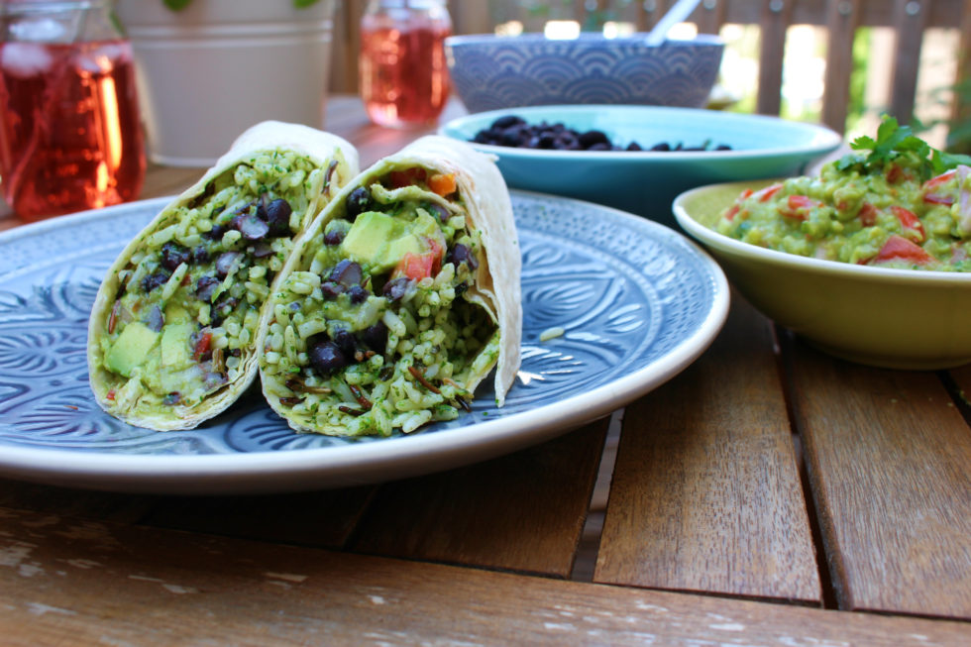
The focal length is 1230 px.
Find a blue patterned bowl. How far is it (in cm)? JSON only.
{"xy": [582, 69], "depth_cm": 71.4}
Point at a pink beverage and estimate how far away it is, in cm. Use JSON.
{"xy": [403, 70], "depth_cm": 90.1}
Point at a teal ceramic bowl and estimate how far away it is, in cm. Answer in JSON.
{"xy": [650, 167], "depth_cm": 54.6}
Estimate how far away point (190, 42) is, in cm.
71.2
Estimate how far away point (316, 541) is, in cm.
38.1
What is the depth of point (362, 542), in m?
0.381
